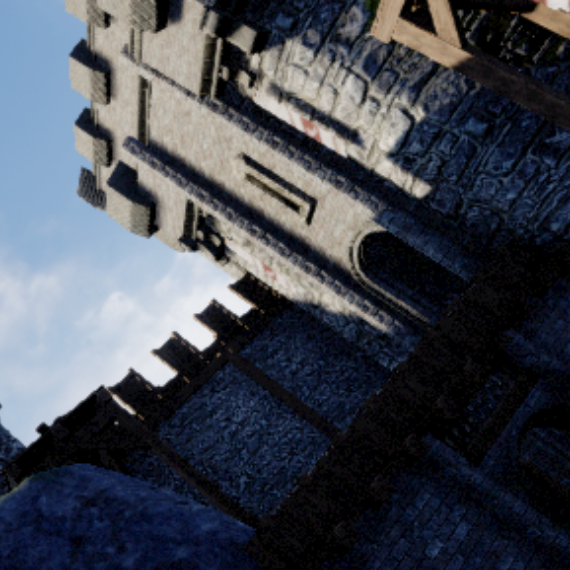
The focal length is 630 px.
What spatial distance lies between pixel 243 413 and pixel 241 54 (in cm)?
942

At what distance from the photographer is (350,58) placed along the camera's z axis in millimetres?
15458

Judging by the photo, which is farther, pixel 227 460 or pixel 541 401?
pixel 227 460

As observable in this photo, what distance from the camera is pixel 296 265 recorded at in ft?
60.5

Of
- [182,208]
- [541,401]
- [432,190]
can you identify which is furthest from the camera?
[182,208]

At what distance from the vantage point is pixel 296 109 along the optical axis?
16486mm

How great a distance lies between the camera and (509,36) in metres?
14.6

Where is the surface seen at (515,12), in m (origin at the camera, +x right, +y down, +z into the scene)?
(4.10, -4.84, 13.73)

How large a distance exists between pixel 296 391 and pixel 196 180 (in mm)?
7039

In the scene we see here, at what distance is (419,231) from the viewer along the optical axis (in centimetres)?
1561

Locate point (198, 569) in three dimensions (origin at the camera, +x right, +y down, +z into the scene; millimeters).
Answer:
(-1248, 4119, 8509)

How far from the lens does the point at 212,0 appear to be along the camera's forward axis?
627 inches

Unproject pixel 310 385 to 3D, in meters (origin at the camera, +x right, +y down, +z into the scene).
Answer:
(0.71, 3.19, 19.57)

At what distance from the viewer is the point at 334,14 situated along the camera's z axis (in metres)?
15.7

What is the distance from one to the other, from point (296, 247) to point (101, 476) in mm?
9877

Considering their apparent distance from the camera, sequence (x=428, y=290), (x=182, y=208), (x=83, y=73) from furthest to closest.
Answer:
(x=83, y=73) → (x=182, y=208) → (x=428, y=290)

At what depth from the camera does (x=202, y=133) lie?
18697mm

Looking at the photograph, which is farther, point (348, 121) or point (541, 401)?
point (348, 121)

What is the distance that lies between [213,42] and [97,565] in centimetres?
1260

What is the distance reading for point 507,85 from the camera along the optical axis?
11850 mm

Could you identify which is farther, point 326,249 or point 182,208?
point 182,208

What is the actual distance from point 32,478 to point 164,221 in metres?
12.4

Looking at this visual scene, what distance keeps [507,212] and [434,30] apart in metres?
4.29
